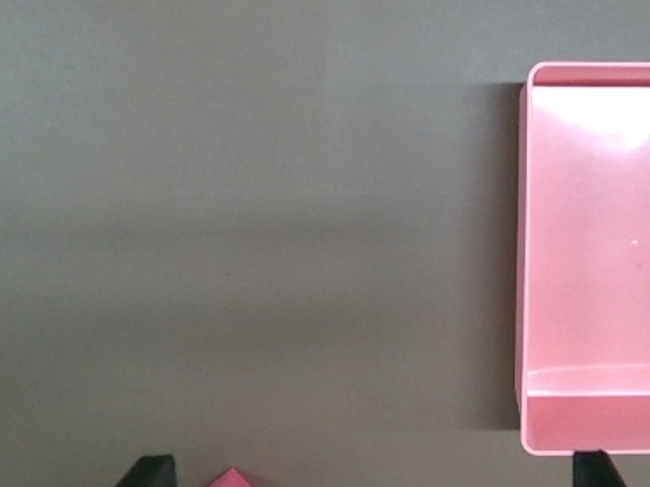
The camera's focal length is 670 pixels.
pixel of the pink bin: (642, 267)
